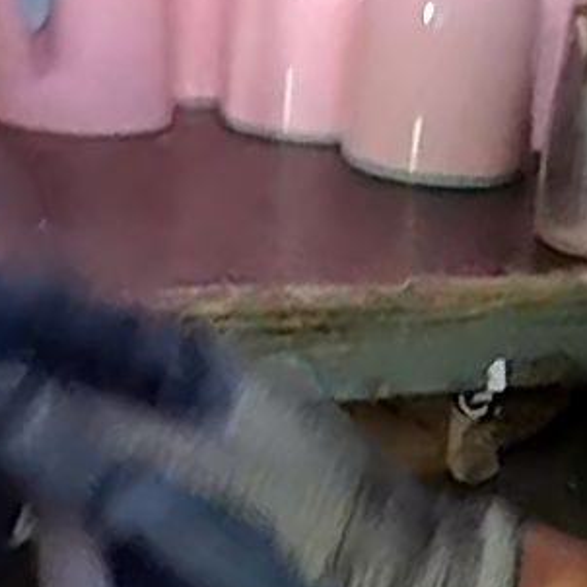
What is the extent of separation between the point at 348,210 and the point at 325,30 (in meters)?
0.144

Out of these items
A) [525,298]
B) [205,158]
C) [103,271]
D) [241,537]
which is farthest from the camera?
[205,158]

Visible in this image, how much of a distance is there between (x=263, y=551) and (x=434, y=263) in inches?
23.87

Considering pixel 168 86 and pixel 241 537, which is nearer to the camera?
pixel 241 537

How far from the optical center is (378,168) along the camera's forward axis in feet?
2.931

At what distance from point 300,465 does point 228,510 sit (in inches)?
0.87

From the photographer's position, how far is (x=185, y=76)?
1.026 m

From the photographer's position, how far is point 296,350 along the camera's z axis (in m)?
0.622

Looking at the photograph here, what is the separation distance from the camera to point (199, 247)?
2.844 feet

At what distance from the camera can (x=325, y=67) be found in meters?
0.947

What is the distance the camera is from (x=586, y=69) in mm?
720

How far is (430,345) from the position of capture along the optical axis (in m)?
0.641

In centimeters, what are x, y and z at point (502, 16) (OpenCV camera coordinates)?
(14.7, -19.3, 86.5)

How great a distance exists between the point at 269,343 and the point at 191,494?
0.343 meters

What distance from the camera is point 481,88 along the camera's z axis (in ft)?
2.929

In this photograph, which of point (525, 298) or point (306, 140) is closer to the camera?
point (525, 298)

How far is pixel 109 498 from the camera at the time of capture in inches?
10.85

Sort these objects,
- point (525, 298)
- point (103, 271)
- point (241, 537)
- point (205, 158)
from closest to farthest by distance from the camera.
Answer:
point (241, 537) → point (525, 298) → point (103, 271) → point (205, 158)

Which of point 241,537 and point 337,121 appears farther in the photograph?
point 337,121

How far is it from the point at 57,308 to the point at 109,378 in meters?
0.020

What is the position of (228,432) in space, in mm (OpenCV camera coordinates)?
(-15, 32, 284)

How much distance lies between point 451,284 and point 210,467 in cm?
38.9

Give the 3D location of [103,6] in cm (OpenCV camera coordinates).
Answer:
(-13.4, -20.5, 93.1)
